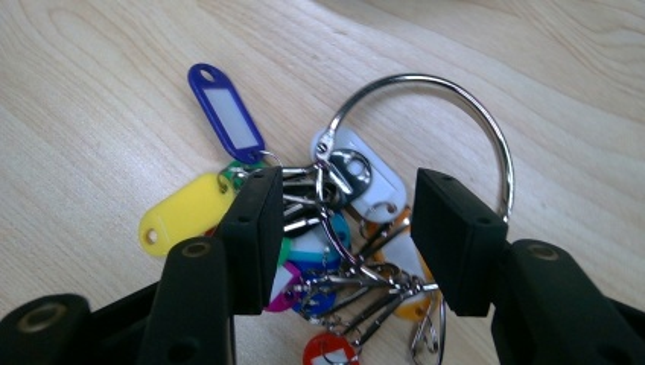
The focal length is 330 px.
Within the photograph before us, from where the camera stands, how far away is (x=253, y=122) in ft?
0.469

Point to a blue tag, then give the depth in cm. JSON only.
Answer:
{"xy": [227, 111], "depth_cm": 13.6}

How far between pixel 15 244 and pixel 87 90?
0.074 metres

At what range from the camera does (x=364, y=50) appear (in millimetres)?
147

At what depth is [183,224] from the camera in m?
0.135

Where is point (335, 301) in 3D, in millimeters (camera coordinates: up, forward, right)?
(-50, 137, 6)

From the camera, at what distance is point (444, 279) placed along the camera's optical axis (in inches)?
3.32

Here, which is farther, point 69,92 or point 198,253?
point 69,92

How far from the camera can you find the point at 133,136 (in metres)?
0.145

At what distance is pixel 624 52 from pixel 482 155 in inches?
3.12

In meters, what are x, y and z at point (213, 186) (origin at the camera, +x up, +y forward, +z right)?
(-0.002, 0.135, -0.044)

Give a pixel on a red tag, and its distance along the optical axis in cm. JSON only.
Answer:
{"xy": [330, 350], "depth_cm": 13.5}

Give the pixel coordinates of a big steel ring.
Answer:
(458,102)

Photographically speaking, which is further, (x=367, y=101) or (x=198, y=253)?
(x=367, y=101)

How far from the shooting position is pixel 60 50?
14.7 cm

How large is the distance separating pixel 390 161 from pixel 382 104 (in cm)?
2.6

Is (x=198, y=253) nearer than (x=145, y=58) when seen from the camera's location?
Yes

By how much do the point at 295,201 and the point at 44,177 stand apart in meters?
0.113

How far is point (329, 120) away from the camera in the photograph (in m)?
0.144

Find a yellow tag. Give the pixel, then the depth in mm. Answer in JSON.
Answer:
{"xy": [181, 213], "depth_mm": 136}

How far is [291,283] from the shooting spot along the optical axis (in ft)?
0.434
